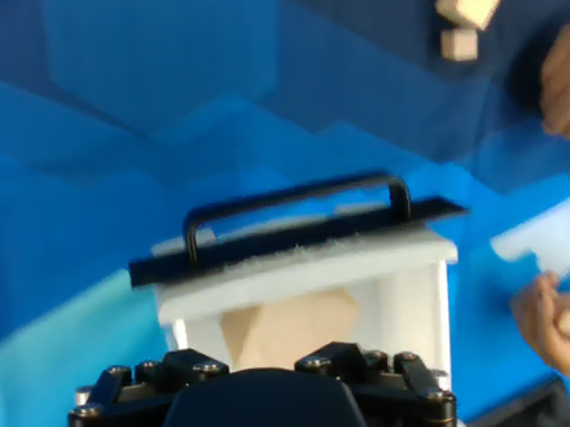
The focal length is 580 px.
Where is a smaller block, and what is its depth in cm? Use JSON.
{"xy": [460, 39], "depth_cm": 47.4}
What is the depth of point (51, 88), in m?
0.43
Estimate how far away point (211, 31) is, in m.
0.45
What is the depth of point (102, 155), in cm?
45.6
